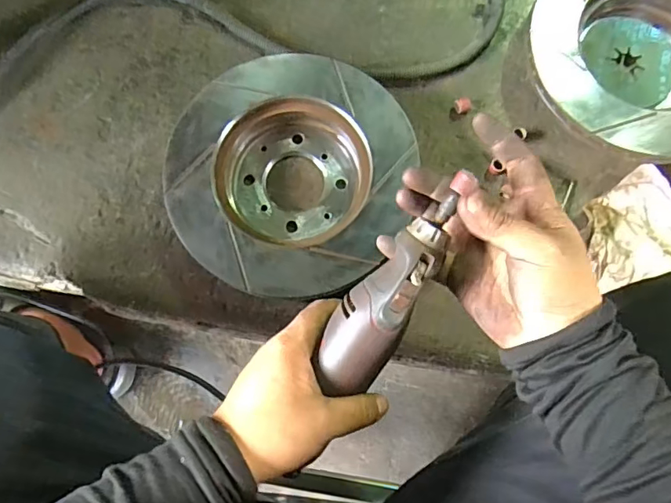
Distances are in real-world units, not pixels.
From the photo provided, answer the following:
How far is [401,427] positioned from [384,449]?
0.039 metres

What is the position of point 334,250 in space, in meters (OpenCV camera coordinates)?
(-0.001, -0.001, 0.504)

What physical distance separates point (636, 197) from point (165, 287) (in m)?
0.509

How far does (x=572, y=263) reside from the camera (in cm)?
27.3

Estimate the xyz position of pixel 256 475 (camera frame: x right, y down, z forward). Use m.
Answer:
(-0.044, 0.125, 0.284)

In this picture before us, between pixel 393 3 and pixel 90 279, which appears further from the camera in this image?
pixel 393 3

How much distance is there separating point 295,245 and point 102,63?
1.055 feet

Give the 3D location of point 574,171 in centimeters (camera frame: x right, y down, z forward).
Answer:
(26.1, -8.8, 55.6)

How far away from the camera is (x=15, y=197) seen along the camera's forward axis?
557 mm

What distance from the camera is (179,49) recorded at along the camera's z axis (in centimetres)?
59.1

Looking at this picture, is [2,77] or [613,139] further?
[2,77]

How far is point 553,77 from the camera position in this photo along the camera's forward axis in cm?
54.3

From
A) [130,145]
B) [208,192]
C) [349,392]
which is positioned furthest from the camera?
[130,145]

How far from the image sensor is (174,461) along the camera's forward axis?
0.278m

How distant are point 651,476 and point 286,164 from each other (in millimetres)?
427

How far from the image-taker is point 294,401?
298 mm

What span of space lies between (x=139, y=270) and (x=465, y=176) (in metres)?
0.376

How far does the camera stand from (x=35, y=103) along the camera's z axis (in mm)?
575

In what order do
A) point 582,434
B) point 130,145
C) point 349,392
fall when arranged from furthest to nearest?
point 130,145 > point 349,392 > point 582,434

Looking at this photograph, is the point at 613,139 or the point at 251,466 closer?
the point at 251,466

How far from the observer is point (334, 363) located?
12.38 inches

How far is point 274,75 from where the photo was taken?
53.4 centimetres

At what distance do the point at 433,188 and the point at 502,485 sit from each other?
20.4 cm
